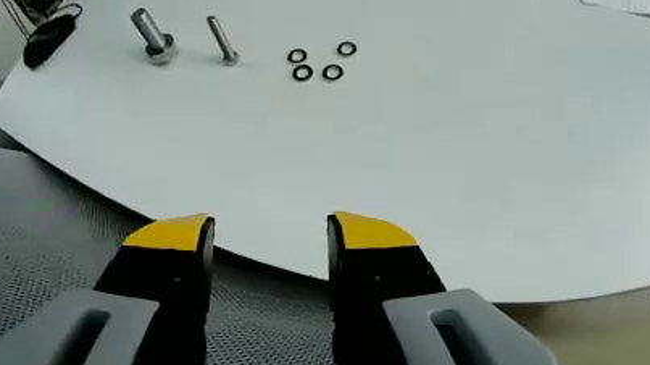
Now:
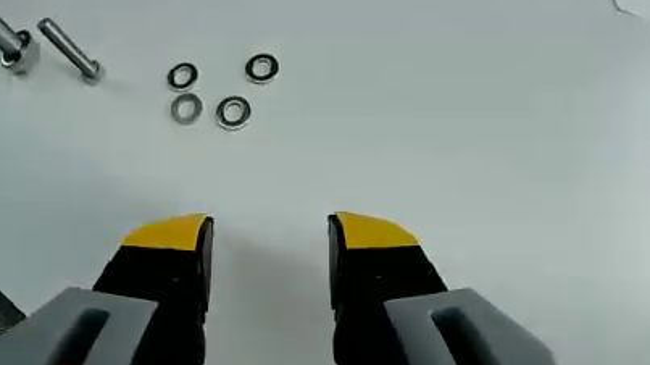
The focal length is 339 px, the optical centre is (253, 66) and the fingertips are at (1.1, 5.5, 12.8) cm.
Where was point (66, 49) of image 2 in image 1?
[221, 39]
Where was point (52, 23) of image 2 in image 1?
[215, 19]
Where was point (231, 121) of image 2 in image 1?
[332, 77]
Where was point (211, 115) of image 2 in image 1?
[319, 75]
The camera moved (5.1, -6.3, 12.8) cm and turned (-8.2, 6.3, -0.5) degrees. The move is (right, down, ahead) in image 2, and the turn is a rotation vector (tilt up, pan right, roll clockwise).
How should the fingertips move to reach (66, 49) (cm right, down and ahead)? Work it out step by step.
In image 1: (221, 39)
Lens distortion: too large to triangulate
Estimated depth ≈ 19.2 cm
Right of the camera ≈ -11.9 cm
Down from the camera ≈ -1.1 cm
Offset = (right, down, depth) − fingertips = (-11.9, -1.1, 19.2) − (1.1, 5.5, 12.8) = (-13.0, -6.6, 6.4) cm
Would the fingertips close on that exact spot? no
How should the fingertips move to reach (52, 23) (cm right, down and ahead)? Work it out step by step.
In image 1: (215, 19)
Lens distortion: too large to triangulate
Estimated depth ≈ 17.8 cm
Right of the camera ≈ -12.2 cm
Down from the camera ≈ -2.6 cm
Offset = (right, down, depth) − fingertips = (-12.2, -2.6, 17.8) − (1.1, 5.5, 12.8) = (-13.3, -8.1, 5.0) cm
Would the fingertips close on that exact spot? no
